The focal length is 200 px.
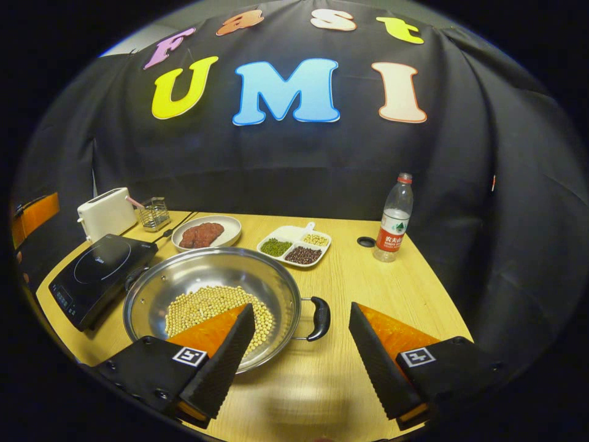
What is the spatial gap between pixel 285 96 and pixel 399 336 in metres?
0.701

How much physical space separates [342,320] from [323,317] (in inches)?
3.76

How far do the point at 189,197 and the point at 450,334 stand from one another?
942mm

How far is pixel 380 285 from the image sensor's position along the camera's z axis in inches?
13.99

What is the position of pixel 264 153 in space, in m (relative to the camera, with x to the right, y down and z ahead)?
(-0.102, -0.259, 0.622)

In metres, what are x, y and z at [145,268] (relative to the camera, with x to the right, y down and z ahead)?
(-0.311, 0.107, 0.307)

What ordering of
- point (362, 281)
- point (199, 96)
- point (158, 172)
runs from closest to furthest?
point (362, 281) → point (199, 96) → point (158, 172)

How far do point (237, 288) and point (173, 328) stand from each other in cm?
15.3

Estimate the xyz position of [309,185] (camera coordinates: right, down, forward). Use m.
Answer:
(0.050, -0.135, 0.653)

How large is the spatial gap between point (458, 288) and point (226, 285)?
0.854 metres

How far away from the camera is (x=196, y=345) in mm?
76

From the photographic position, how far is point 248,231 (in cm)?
58.6

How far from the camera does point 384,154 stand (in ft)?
1.848

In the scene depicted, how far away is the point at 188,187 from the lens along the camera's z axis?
0.713 metres

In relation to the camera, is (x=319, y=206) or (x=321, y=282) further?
(x=319, y=206)

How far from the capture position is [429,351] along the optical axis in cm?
5.6

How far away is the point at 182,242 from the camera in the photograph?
477 mm

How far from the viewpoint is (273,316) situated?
276 millimetres

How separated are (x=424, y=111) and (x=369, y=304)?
684mm

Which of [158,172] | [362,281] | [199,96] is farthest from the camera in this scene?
[158,172]

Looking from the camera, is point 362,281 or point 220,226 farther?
point 220,226

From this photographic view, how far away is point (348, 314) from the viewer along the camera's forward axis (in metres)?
0.292

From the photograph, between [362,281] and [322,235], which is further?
[322,235]
